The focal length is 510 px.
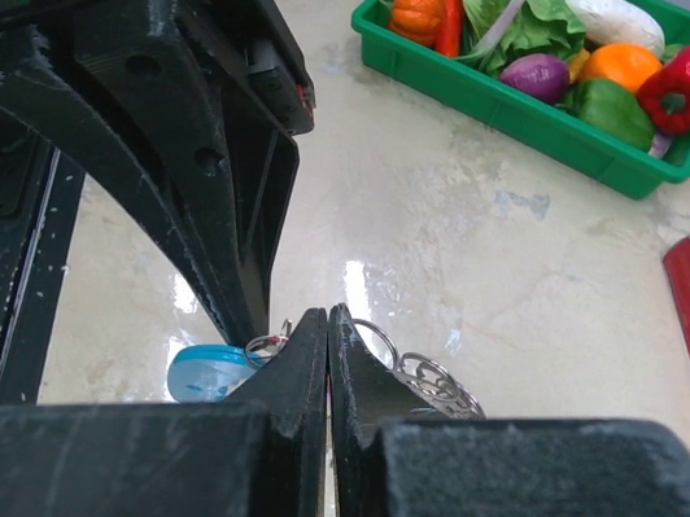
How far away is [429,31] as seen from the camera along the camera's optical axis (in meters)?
0.540

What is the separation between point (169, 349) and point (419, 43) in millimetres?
403

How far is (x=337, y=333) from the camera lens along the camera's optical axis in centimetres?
11.9

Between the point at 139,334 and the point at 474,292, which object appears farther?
the point at 474,292

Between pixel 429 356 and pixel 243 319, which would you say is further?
pixel 429 356

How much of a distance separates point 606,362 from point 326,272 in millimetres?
255

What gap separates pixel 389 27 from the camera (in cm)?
55.4

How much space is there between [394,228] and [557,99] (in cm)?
21.2

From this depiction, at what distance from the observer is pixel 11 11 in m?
0.109

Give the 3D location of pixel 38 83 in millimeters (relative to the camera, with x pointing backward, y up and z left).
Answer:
(-113, 40, 70)

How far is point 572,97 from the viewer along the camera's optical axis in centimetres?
52.5

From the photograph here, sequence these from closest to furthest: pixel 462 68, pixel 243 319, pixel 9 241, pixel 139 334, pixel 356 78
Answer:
pixel 243 319, pixel 139 334, pixel 9 241, pixel 462 68, pixel 356 78

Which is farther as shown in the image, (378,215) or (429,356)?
(378,215)

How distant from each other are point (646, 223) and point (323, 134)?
34.0 centimetres

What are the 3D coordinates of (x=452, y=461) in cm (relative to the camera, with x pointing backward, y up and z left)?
(-3.2, -1.3, -0.7)

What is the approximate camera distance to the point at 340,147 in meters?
0.538

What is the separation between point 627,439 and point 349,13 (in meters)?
0.686

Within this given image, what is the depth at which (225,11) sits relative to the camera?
0.144 metres

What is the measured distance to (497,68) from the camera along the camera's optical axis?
535 millimetres

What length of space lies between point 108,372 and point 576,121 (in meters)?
0.475

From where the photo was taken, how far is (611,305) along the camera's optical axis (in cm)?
46.7

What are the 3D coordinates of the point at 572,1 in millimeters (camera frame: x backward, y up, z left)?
(-571, 287, -255)

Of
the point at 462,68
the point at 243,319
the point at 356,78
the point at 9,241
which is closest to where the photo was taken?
the point at 243,319
